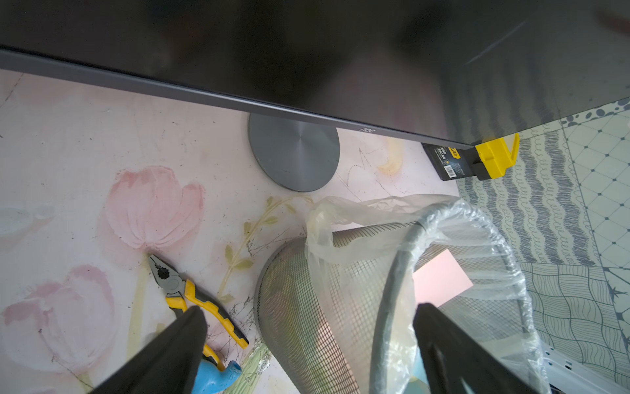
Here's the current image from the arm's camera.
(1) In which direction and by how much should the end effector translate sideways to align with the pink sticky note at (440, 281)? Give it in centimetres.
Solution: right 15.0
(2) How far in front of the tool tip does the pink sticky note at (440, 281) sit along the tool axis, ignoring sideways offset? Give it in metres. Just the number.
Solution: 0.121
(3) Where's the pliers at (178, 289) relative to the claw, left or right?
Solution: left
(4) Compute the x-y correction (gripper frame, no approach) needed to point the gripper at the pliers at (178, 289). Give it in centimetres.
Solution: left 16.8 and down 14.1
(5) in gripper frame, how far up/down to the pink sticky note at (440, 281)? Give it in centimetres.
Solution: down 11.2
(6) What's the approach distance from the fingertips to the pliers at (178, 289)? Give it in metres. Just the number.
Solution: 0.136
